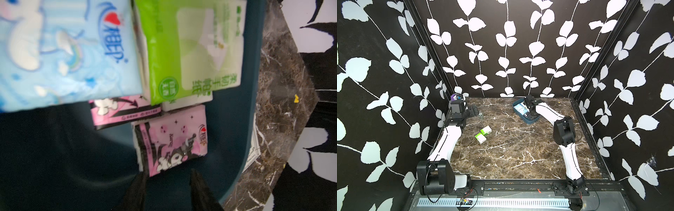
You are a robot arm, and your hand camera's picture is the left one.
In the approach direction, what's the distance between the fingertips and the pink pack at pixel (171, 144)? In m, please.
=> approximately 0.021 metres
